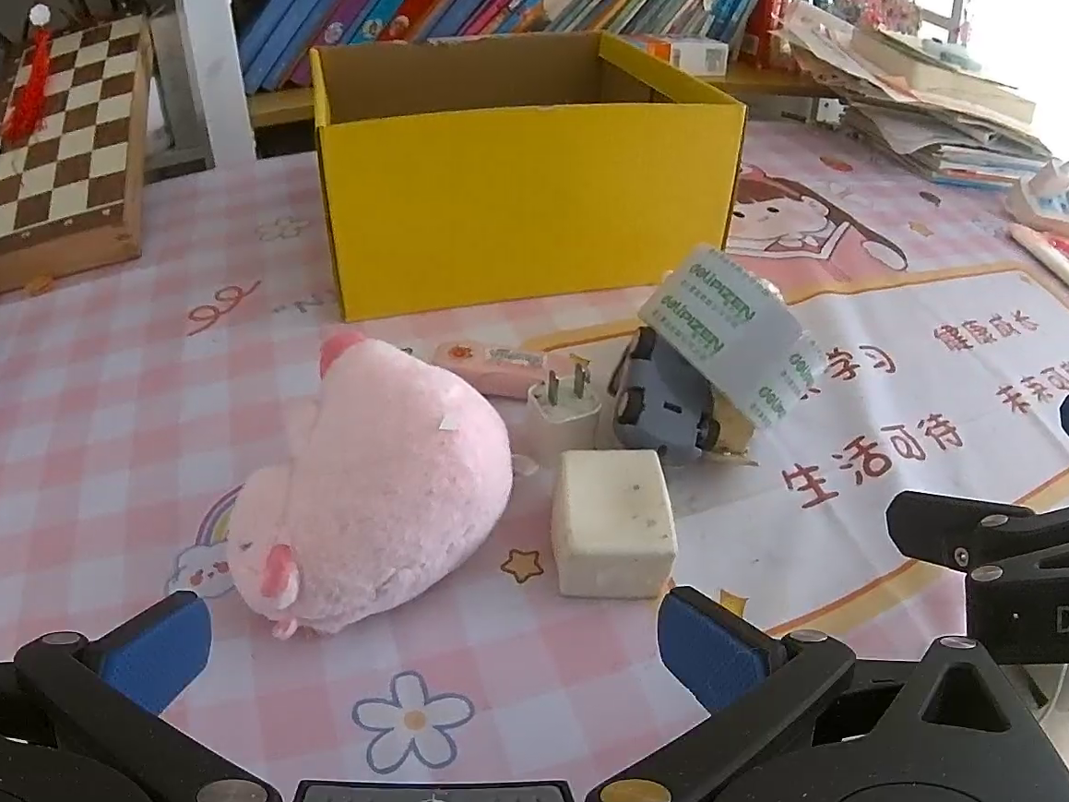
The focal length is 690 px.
the chessboard at column 66, row 148 ↔ the pink plush toy at column 375, row 480 distance (inches):
16.9
the open yellow box at column 528, row 208 ↔ the white block at column 611, row 526 distance (inches):
7.6
the white plug at column 564, row 415 ↔ the grey toy car at column 666, row 406 distance (inches):
1.7
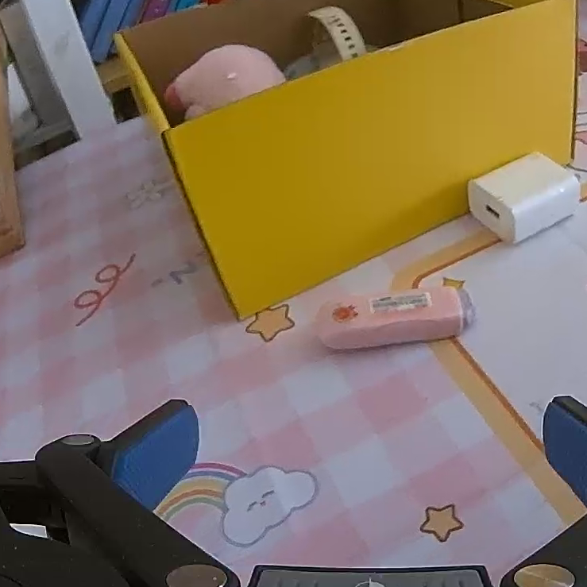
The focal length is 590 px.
the white charger at column 523, row 195 ↔ the yellow cardboard box at column 372, row 160 distance (inches):
3.4
the pink eraser-like stick at column 395, row 320 ↔ the pink plush toy at column 221, row 84 distance (inches):
8.5
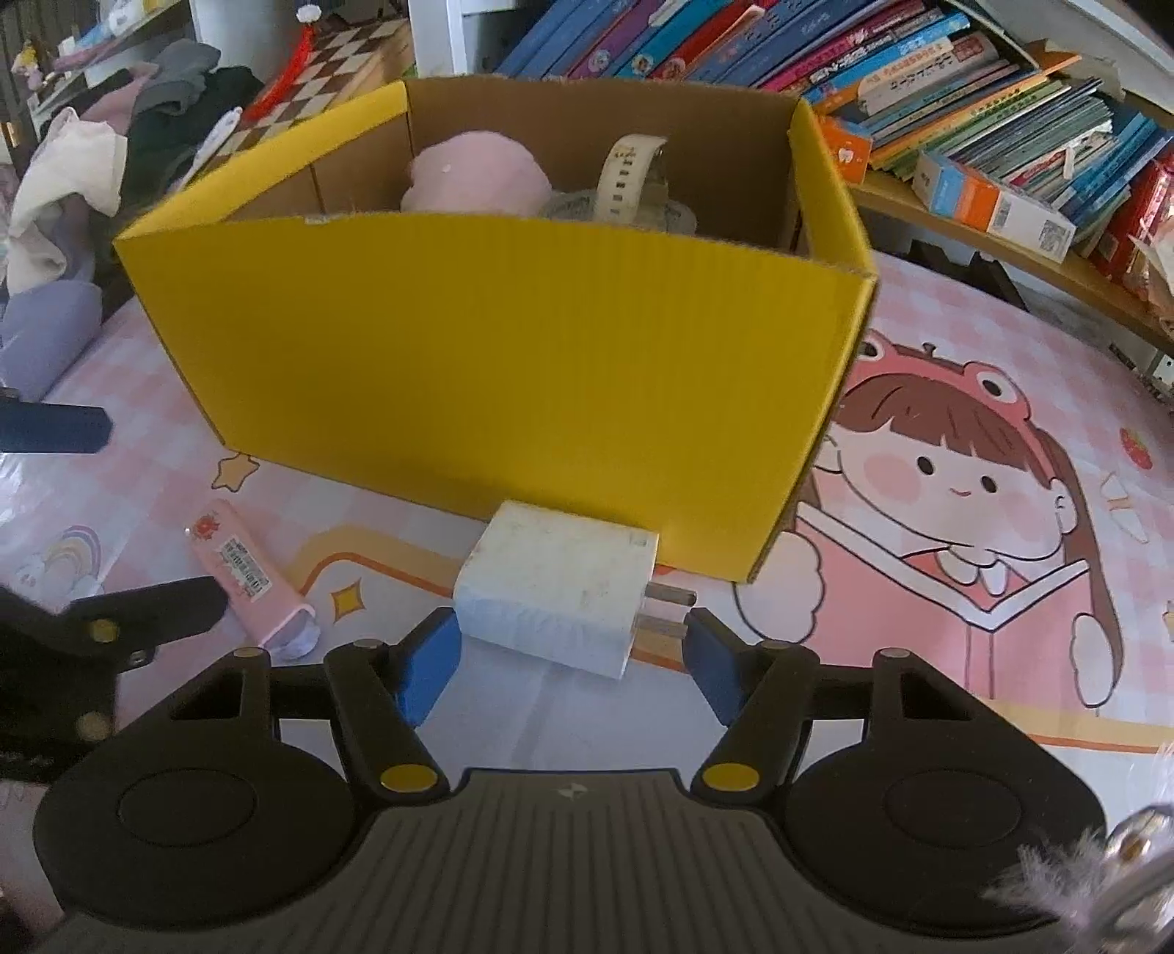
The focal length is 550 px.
the yellow cardboard box at column 514, row 368 ↔ the pink eraser-like stick at column 246, row 580 distance (inches):
4.7
